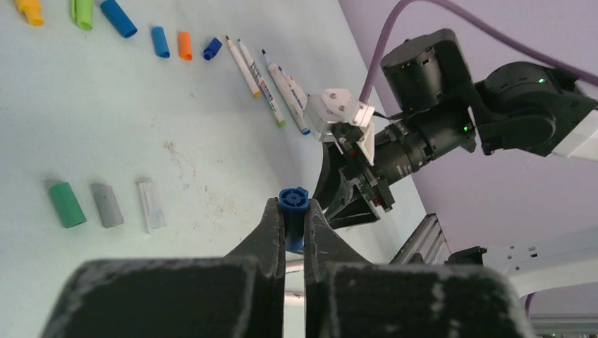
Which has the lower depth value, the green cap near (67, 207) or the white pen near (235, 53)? The green cap is closer to the camera.
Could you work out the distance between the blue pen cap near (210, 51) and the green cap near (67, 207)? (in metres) It comes to 0.228 m.
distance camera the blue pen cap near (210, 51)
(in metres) The blue pen cap near (210, 51) sits about 0.353 m away.
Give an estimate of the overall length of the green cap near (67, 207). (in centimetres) Approximately 3.0 cm.
